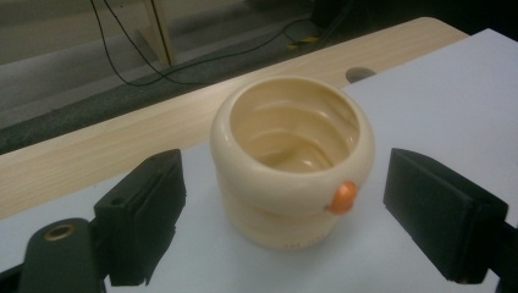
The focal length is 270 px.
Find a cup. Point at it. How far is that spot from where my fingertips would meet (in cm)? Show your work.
Where the fingertips would meet: at (281, 164), depth ≈ 11.4 cm
Cup: at (292, 137), depth ≈ 21.0 cm
Forward = object depth − fingertip depth = 21.0 − 11.4 = 9.6 cm
Right of the fingertips ≈ 1.7 cm
Down from the fingertips ≈ -1.5 cm
Total distance = √(forward² + right² + down²) = √(9.6² + 1.7² + (-1.5)²) = 9.9 cm
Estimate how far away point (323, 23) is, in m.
1.594
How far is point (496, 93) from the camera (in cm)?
33.0
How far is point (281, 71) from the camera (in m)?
0.382
